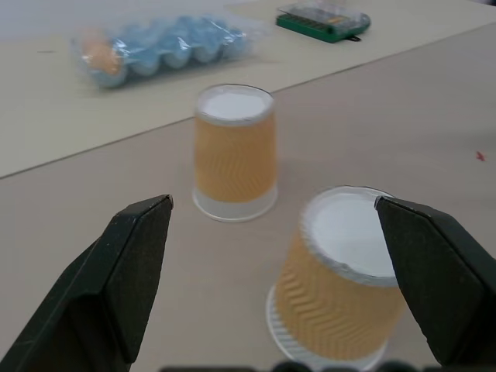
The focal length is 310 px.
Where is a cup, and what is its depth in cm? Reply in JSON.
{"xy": [235, 190], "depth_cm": 21.7}
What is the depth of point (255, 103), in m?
0.203
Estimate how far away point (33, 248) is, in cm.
21.4
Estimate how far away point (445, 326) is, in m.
0.068
